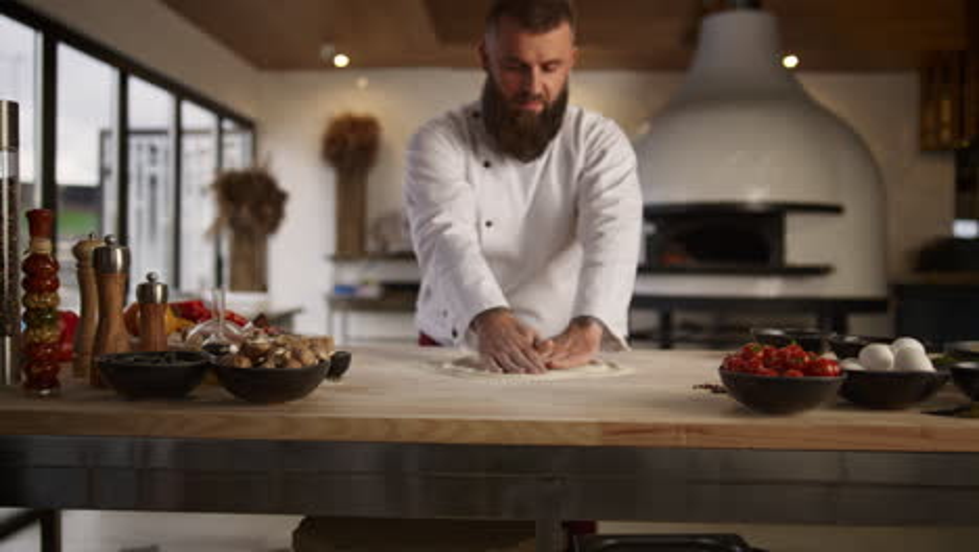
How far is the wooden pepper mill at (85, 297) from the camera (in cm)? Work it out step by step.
Edge pixels: (87, 235), (79, 377)
True size ≈ 23.3 cm
Size in the image = √((87 - 79)² + (377 - 235)²) = 142 px
Focal length ≈ 820 px
Depth = focal length × true size / size in the image = 820 × 23.3 / 142 = 134.5 cm
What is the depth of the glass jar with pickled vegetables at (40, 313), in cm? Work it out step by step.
Edge pixels: (41, 208), (40, 394)
True size ≈ 27.4 cm
Size in the image = √((41 - 40)² + (394 - 208)²) = 186 px
Depth = focal length × true size / size in the image = 820 × 27.4 / 186 = 120.8 cm
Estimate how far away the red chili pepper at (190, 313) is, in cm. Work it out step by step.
Edge pixels: (173, 313), (211, 310)
True size ≈ 7.6 cm
Size in the image = √((211 - 173)² + (313 - 310)²) = 38 px
Depth = focal length × true size / size in the image = 820 × 7.6 / 38 = 164.0 cm
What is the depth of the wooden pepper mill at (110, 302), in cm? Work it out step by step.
Edge pixels: (107, 236), (103, 385)
True size ≈ 23.2 cm
Size in the image = √((107 - 103)² + (385 - 236)²) = 149 px
Depth = focal length × true size / size in the image = 820 × 23.2 / 149 = 127.7 cm
